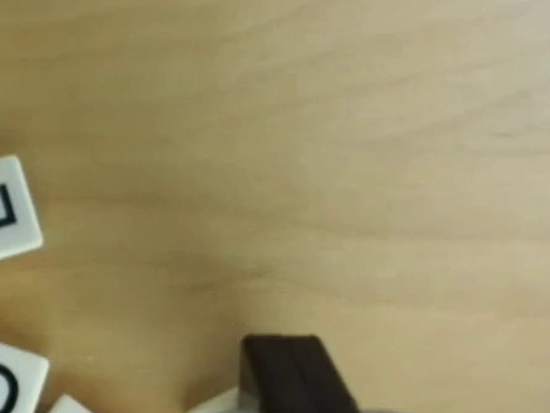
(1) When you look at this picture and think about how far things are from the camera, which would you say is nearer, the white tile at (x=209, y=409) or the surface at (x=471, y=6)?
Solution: the white tile at (x=209, y=409)
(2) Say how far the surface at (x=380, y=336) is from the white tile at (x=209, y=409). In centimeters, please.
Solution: 3.8 centimeters
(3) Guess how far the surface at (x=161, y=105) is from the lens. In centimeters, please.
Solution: 18.5 centimeters
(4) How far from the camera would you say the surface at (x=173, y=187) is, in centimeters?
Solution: 18.2 centimeters
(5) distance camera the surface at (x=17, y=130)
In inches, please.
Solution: 6.9 inches
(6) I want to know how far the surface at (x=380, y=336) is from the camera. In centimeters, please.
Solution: 18.8 centimeters
